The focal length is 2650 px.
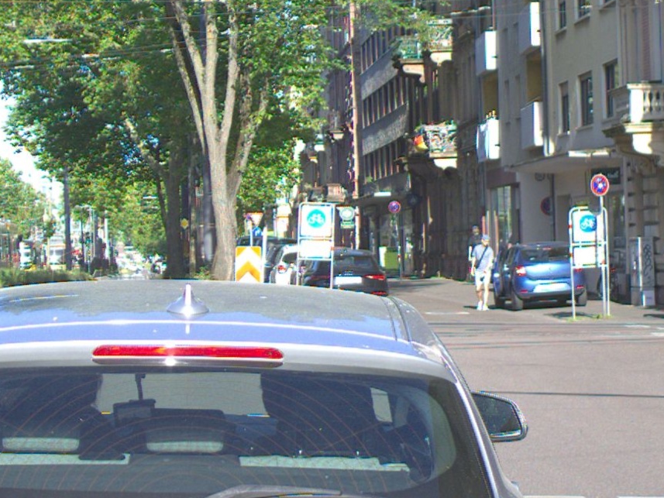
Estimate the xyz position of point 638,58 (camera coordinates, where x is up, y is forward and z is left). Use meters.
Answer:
(4.55, 64.14, -7.34)

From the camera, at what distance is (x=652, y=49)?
202ft

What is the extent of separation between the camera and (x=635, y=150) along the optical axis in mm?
62188

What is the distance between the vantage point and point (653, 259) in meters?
62.2

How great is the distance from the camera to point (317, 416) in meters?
5.87

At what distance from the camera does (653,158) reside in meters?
62.0

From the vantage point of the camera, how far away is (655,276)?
59.7 meters

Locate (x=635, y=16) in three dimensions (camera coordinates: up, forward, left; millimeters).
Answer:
(5537, 64128, -7280)

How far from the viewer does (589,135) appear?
71624 mm

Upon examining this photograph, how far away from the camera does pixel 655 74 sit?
61.5m

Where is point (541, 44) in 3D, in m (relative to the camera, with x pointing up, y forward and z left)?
(6.07, 79.52, -6.25)

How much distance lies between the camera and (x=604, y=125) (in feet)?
227
